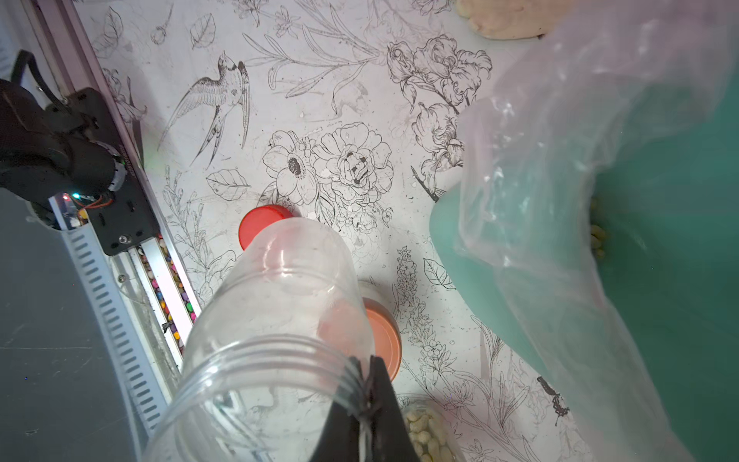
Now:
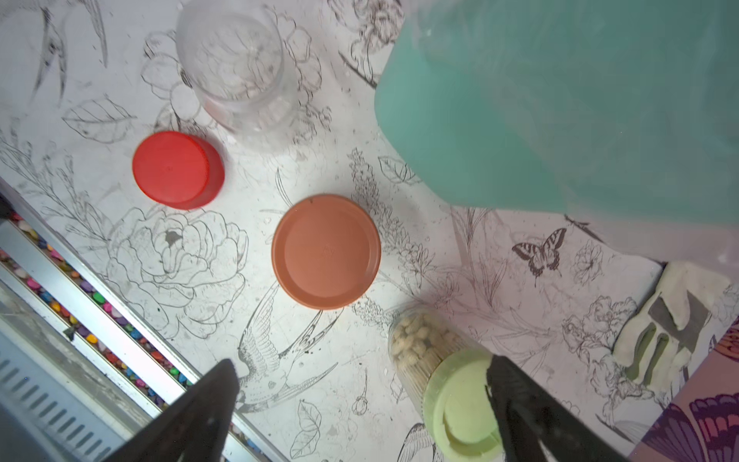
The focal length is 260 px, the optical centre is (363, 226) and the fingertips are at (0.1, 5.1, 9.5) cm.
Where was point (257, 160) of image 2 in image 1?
[325, 236]
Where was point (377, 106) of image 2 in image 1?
[432, 219]
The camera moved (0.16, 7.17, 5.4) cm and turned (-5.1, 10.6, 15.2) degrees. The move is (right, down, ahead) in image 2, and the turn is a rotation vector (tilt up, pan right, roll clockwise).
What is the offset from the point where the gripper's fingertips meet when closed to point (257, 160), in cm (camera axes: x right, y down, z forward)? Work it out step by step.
Same point in image 1: (325, 236)
Lens distortion: small, but non-square pixels can throw off triangulation
Depth ≈ 28.5 cm
Right of the camera ≈ -11.5 cm
Down from the camera ≈ -6.7 cm
From the fingertips = (right, down, depth) − fingertips = (-11.5, -6.7, 28.5) − (0.1, 5.1, 9.5) = (-11.6, -11.8, 19.0) cm
Would closing now pinch that exact spot? no
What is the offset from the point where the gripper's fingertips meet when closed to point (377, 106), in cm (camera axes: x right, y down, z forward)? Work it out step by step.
Same point in image 1: (432, 219)
Lens distortion: small, but non-square pixels can throw off triangulation
Depth ≈ 28.7 cm
Right of the camera ≈ 1.6 cm
Down from the camera ≈ -12.3 cm
From the fingertips = (right, down, depth) − fingertips = (1.6, -12.3, 28.7) − (0.1, 5.1, 9.5) = (1.5, -17.4, 19.2) cm
Would closing now pinch that exact spot? no
